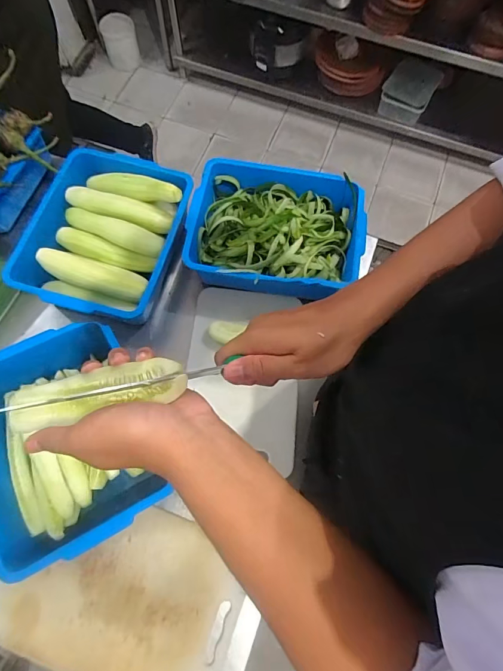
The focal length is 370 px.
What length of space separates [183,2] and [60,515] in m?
2.174

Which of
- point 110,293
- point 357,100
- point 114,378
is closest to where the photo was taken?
point 114,378

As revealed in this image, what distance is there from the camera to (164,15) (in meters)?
1.827

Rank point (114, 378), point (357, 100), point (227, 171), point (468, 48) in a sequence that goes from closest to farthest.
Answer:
1. point (114, 378)
2. point (227, 171)
3. point (468, 48)
4. point (357, 100)

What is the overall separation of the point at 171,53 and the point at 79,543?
2.409 m

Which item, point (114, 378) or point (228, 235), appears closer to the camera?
point (114, 378)

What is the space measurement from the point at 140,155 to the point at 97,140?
0.859 ft

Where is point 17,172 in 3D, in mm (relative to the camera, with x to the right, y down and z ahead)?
(-411, -285, 650)

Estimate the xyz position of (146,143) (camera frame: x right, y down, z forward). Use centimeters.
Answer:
(-47.7, -87.1, 168.8)

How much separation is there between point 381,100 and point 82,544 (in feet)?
7.347

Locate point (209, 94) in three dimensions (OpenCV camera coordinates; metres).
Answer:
(-0.228, -1.299, 2.004)

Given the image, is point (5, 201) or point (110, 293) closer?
point (110, 293)

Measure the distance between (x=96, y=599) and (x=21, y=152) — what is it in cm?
73.9

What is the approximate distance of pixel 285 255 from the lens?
65.4 centimetres

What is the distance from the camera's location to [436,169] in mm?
1901

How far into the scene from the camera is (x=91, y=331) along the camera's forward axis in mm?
582

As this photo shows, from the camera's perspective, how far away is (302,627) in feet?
0.847

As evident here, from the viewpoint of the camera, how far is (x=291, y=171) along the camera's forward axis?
687 millimetres

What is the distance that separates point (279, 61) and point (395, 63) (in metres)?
0.575

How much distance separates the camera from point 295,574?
0.264 meters

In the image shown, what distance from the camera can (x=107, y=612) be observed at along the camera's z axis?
521mm

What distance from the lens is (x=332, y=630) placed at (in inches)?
9.96

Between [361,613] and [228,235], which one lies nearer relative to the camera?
[361,613]
